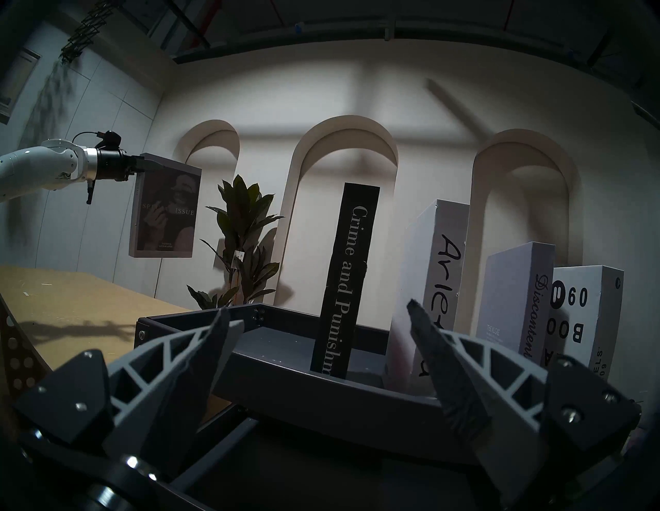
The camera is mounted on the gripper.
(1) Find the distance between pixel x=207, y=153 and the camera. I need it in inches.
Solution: It's roughly 92.5in from the lens.
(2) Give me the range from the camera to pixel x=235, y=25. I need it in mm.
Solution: Close to 3453mm.
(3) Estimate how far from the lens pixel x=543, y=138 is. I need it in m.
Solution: Approximately 1.474m.
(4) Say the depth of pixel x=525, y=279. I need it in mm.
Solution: It's about 267mm away.
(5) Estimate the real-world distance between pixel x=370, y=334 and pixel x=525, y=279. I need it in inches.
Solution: approx 14.4in
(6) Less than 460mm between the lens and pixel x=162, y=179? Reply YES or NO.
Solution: NO
